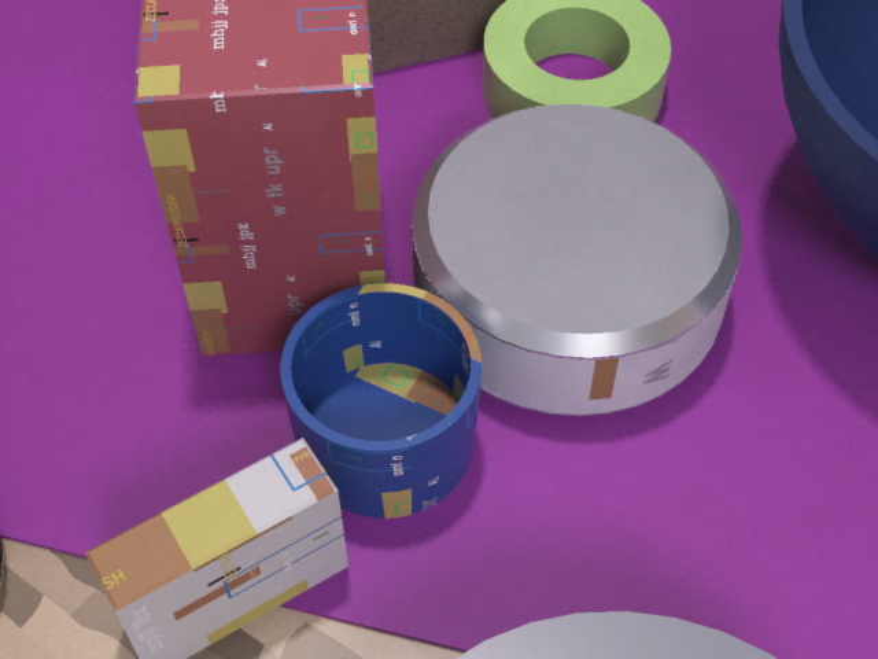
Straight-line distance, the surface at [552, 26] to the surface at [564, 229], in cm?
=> Around 10.4 centimetres
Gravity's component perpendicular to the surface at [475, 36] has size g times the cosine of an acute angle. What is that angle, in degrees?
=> Around 90 deg
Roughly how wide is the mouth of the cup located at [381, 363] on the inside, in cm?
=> Around 4.2 centimetres
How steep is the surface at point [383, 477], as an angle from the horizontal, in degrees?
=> Around 89 deg
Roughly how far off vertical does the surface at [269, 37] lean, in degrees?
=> Around 90 deg
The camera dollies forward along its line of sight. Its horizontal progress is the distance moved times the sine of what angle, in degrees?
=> Around 35 deg
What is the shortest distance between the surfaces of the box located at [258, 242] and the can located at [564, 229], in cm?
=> Around 0.8 centimetres
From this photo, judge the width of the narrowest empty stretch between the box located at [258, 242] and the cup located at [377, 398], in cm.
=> Around 0.6 centimetres
